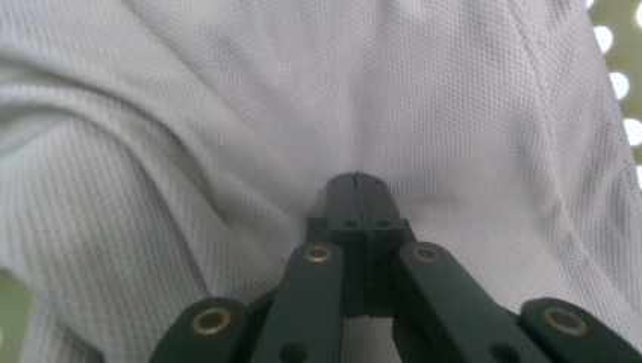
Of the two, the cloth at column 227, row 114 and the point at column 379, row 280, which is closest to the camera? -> The point at column 379, row 280
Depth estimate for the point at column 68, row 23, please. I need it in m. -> 0.10 m
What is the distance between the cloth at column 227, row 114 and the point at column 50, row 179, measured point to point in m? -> 0.05 m
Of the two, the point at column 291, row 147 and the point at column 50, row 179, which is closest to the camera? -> The point at column 50, row 179
